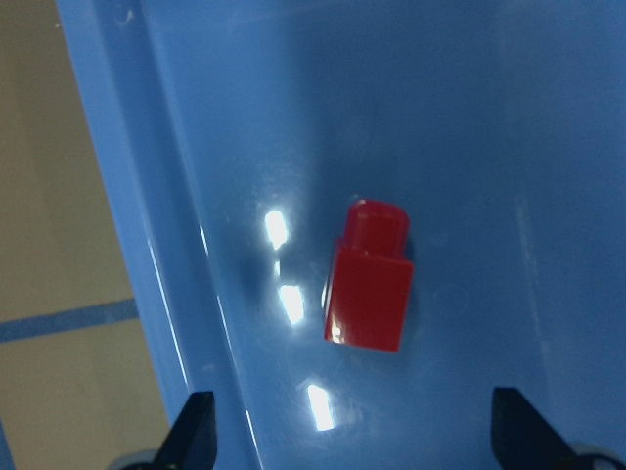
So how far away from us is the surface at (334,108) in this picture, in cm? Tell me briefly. From where the picture was taken, the surface at (334,108) is about 20.0 cm away.
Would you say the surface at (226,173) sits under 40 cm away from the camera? yep
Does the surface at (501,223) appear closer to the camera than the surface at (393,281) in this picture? nope
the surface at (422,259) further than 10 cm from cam yep
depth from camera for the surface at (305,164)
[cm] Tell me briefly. The z-distance from the camera to the surface at (305,164) is 20.3 cm.
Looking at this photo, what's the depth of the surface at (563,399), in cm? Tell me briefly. The camera is separated from the surface at (563,399) by 21.9 cm.
